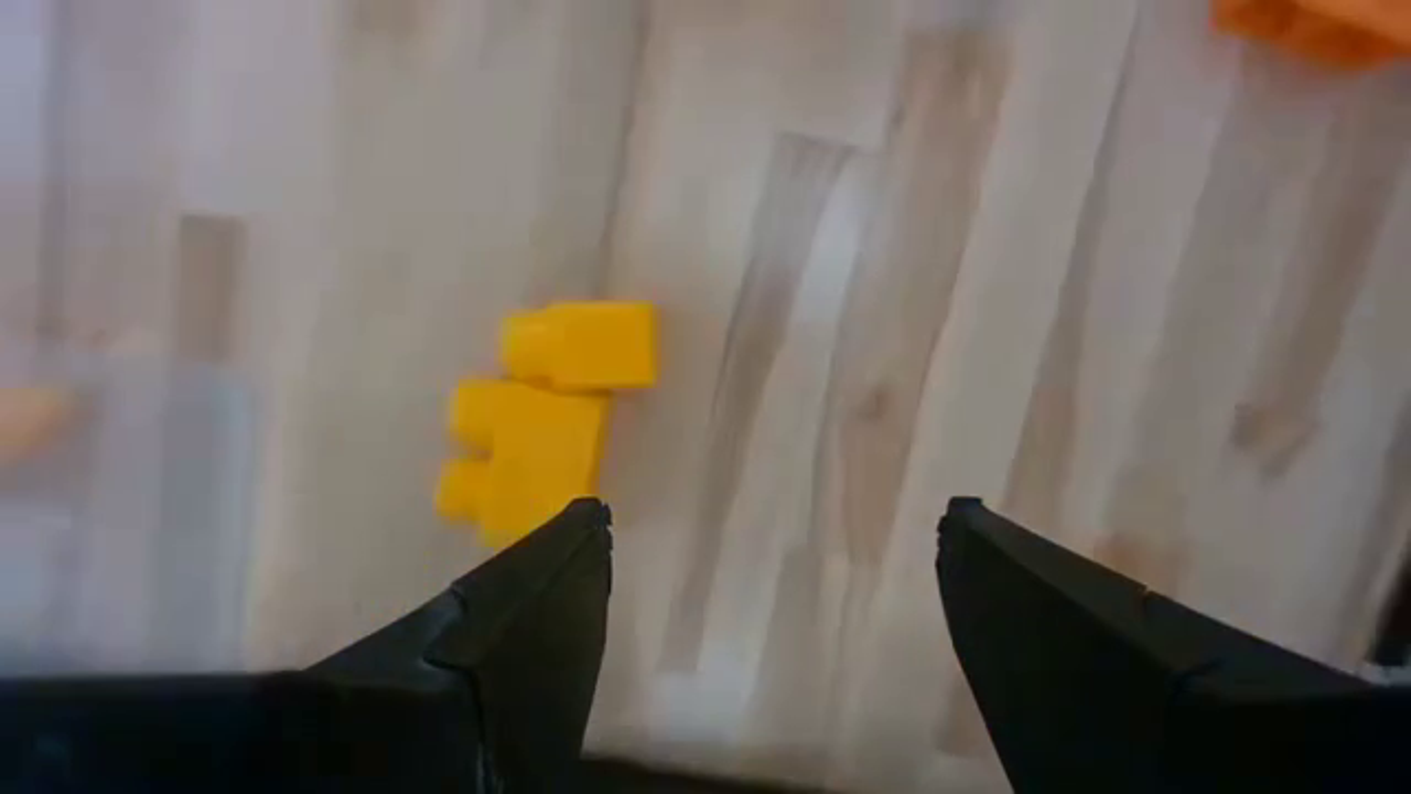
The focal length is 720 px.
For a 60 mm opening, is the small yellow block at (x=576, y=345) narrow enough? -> Yes.
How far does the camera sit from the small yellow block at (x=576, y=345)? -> 260 mm.
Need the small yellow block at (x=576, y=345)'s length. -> 60 mm.
